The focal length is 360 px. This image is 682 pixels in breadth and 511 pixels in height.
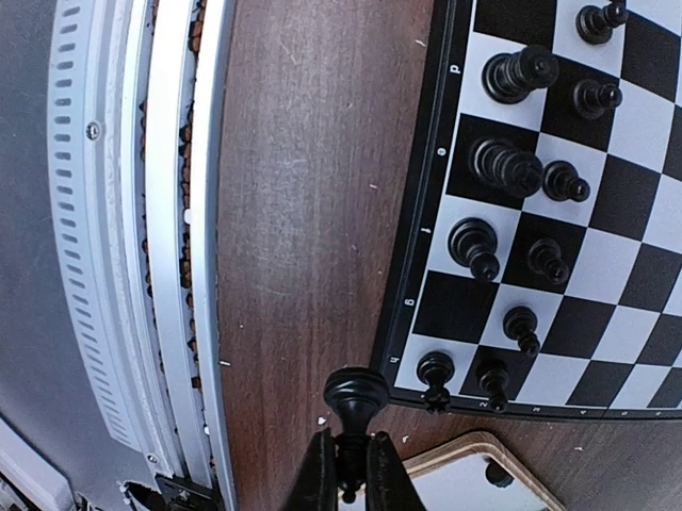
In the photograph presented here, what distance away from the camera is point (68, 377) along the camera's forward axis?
9.72 inches

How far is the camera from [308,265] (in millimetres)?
171

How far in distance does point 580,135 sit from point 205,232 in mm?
175

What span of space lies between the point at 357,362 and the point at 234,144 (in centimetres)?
12.6

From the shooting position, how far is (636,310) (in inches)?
5.25

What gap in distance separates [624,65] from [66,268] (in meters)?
0.33

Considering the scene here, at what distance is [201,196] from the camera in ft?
0.54

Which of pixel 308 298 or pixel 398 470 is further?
pixel 308 298

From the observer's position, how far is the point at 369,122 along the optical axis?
143 millimetres

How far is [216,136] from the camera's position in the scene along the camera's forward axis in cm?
15.6

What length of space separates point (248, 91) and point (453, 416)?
8.00 inches

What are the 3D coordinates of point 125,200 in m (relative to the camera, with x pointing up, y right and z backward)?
(0.029, -0.123, -0.175)

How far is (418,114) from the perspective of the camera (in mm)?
125

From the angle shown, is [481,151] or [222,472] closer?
[481,151]

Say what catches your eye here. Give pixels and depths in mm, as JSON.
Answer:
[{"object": "table", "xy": [298, 214], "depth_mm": 163}, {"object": "board", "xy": [612, 272], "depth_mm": 130}]

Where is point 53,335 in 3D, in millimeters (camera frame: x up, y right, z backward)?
(-70, -246, -230)

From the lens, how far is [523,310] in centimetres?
14.0

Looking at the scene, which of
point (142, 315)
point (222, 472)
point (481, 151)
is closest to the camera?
point (481, 151)
